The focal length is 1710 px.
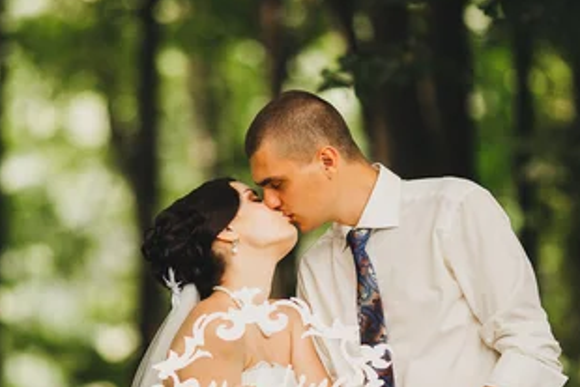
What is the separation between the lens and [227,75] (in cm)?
2431

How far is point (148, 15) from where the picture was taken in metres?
16.8

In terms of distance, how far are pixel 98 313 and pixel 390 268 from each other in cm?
2273

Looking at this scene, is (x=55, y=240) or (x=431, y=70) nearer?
(x=431, y=70)

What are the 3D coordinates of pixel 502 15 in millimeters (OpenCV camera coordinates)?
(880, -736, 7169)

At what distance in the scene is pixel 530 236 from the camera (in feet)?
46.9

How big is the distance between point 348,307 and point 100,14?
45.7 ft

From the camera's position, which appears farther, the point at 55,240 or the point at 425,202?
the point at 55,240

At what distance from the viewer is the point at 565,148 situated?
11.8 m

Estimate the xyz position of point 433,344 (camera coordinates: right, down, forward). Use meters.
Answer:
(0.42, 0.44, 5.00)

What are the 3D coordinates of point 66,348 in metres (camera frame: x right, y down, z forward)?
(-3.03, 2.10, 23.03)

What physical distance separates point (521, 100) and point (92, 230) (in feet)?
42.7

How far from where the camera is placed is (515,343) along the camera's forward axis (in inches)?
189

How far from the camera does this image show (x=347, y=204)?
5159 millimetres

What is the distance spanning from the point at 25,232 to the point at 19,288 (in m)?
0.96

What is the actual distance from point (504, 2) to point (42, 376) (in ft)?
71.3

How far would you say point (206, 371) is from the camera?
494 centimetres

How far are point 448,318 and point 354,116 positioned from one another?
19507 mm

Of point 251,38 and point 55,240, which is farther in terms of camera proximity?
point 55,240

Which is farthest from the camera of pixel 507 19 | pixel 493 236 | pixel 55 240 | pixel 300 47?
pixel 55 240

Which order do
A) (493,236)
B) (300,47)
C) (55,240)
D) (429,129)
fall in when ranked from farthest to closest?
(55,240)
(300,47)
(429,129)
(493,236)

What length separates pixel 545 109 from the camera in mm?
20578

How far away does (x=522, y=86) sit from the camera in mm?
14865
